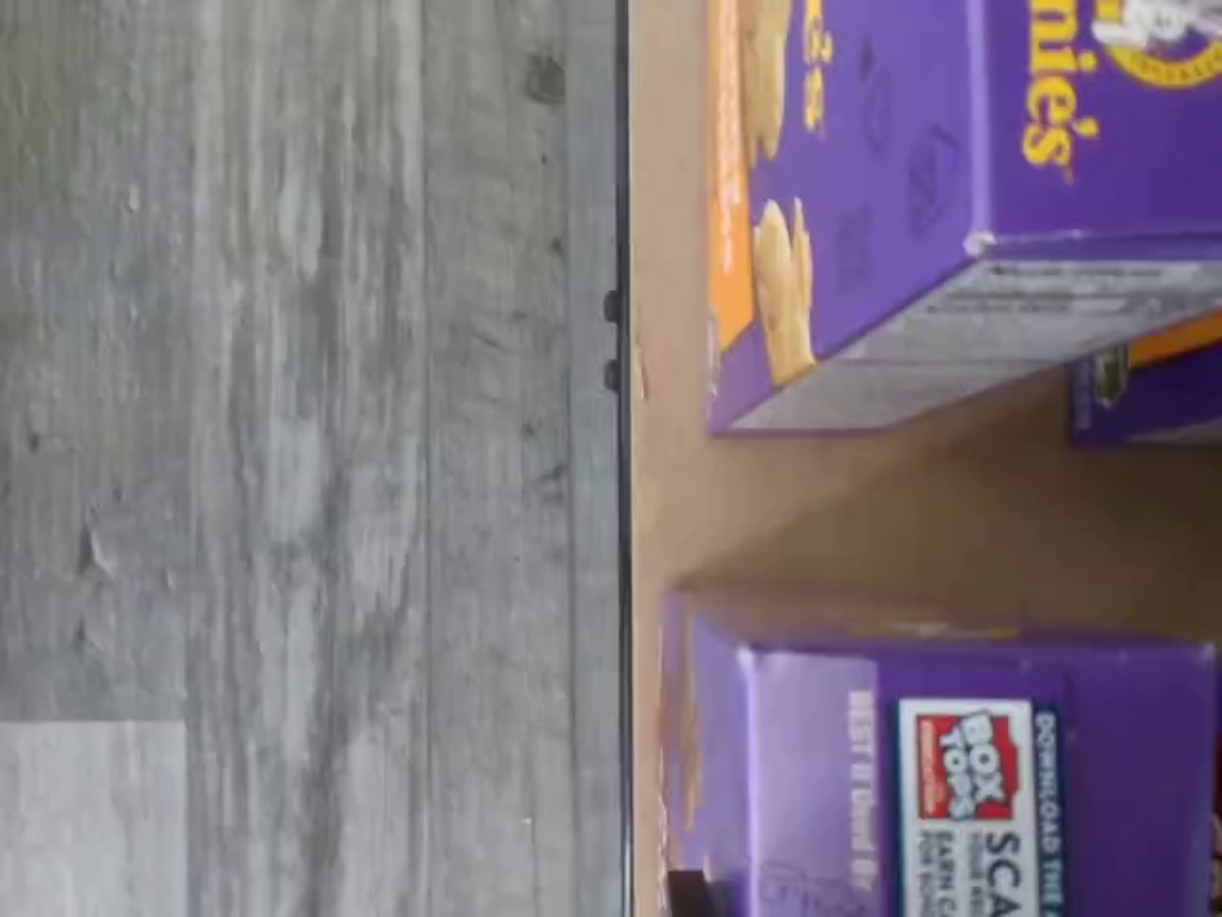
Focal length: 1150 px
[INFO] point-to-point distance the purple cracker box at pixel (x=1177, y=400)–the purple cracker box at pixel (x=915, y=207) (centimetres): 16.2
